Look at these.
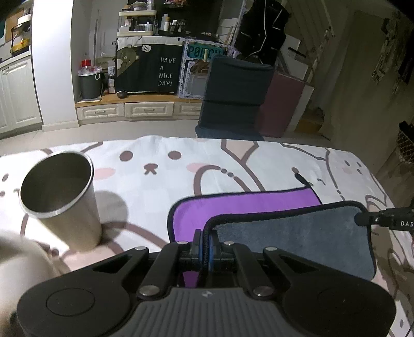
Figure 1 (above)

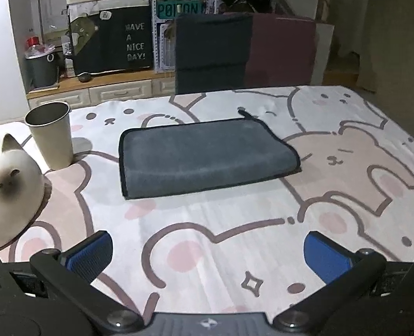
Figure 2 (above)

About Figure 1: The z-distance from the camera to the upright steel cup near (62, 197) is 0.6 feet.
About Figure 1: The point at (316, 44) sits 4.7 feet from the camera.
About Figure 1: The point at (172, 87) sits 5.5 feet from the camera.
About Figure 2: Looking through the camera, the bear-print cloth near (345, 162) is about 1.8 feet away.
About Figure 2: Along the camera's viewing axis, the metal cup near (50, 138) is 1.4 feet out.
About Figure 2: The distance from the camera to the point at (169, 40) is 6.6 feet.
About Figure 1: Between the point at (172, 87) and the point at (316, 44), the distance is 5.6 feet.
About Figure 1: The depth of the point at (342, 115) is 7.1 feet.
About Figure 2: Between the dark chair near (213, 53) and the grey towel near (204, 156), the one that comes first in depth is the grey towel.
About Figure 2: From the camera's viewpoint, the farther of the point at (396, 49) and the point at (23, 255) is the point at (396, 49).
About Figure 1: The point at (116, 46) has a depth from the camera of 4.0 feet.
